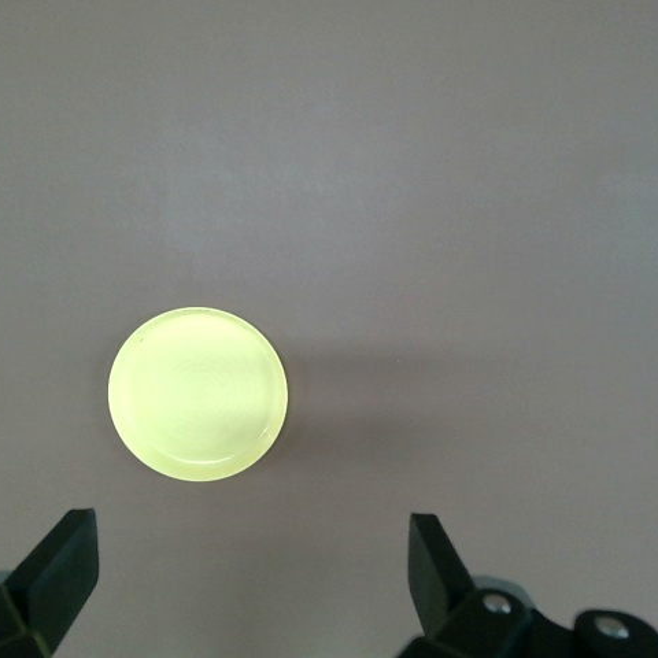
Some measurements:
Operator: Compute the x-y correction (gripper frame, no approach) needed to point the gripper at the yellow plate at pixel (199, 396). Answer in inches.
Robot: 3.3 inches to the left / 2.2 inches down
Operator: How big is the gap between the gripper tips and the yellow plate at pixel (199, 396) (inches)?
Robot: about 16.2 inches
